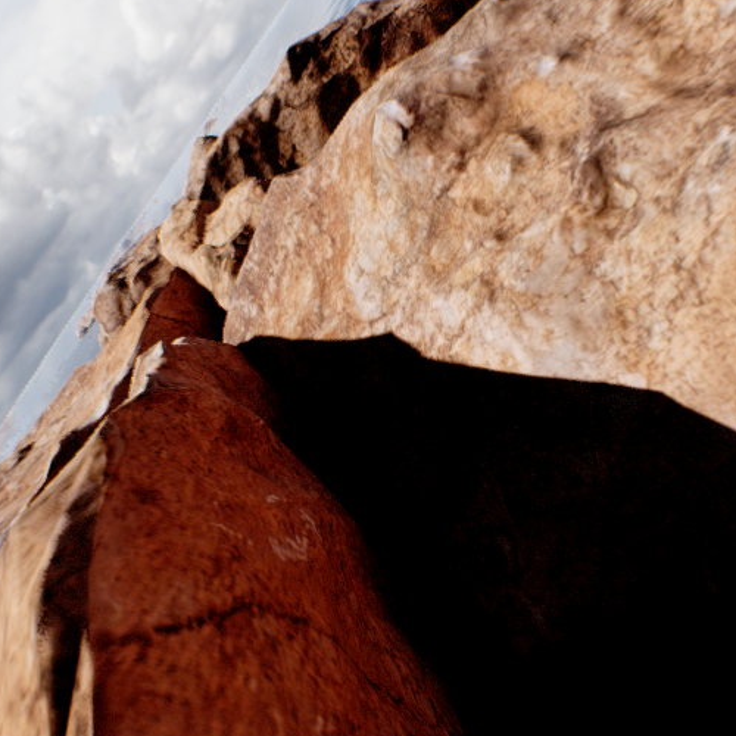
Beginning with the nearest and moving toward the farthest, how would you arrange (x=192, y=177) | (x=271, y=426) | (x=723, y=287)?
1. (x=723, y=287)
2. (x=271, y=426)
3. (x=192, y=177)

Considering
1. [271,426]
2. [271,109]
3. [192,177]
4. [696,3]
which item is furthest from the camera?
[192,177]

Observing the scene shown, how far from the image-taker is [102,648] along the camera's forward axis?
4873mm

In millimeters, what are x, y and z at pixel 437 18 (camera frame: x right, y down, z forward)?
(6090, -29995, 41105)

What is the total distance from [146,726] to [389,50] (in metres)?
49.6

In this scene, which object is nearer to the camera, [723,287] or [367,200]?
[723,287]

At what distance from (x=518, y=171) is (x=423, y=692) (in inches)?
542

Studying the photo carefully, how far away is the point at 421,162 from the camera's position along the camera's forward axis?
646 inches

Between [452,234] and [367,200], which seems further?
[367,200]

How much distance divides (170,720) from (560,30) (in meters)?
18.9

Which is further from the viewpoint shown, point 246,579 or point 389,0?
point 389,0

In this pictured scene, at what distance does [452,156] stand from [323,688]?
15274 millimetres

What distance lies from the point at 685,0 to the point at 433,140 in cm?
737

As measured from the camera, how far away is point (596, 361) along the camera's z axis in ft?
35.4

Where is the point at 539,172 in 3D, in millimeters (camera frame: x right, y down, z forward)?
(4996, -5648, 13607)

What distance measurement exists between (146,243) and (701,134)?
2734 inches

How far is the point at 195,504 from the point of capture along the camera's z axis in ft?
24.9

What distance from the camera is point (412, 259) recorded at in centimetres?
1747

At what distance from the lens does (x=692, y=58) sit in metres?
11.6

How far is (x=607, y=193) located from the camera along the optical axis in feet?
38.3

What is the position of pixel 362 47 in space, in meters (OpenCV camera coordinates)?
(-0.36, -28.27, 42.56)

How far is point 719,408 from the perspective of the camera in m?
8.55

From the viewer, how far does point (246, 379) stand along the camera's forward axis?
2137 cm
